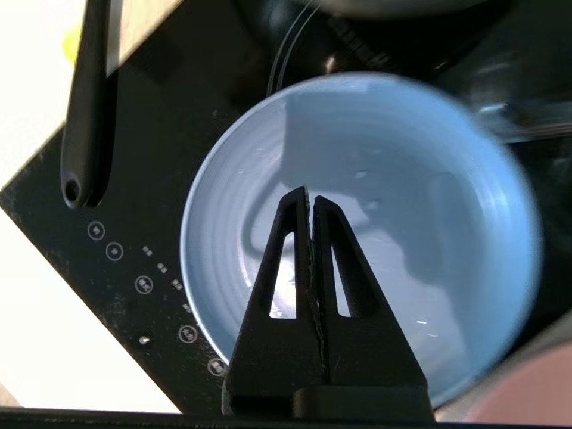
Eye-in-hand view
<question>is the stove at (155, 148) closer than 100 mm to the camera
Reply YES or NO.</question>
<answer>NO</answer>
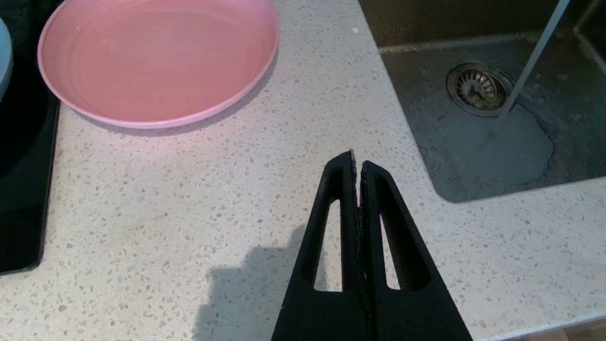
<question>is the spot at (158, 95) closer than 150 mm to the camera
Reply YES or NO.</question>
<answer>NO</answer>
